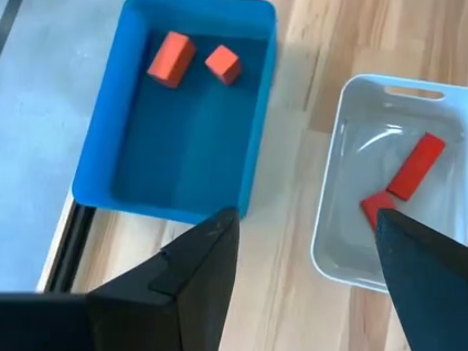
Query: Facing the same way as the lens, would the red block at (x=423, y=158) be off to your right or left?
Result: right
Query: Which vertical edge of the picture, right or left, is furthest from the red block at (x=423, y=158)?
Result: left
